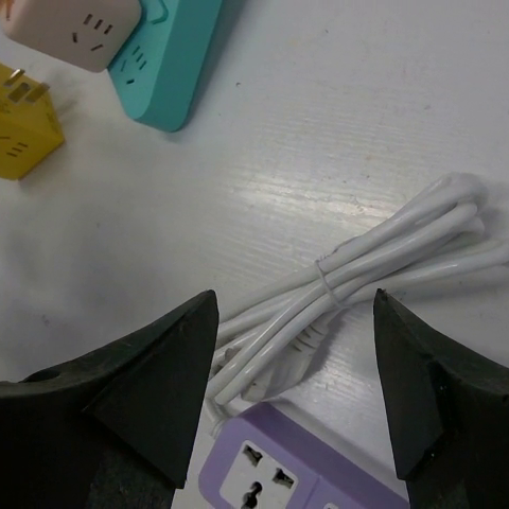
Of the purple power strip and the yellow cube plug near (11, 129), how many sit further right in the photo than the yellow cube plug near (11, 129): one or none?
One

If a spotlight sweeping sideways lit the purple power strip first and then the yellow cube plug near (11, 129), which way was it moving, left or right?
Left

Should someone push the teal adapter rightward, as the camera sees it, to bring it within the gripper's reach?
Yes

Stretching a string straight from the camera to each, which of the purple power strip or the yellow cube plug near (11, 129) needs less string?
The purple power strip

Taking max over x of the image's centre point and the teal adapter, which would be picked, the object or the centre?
The centre

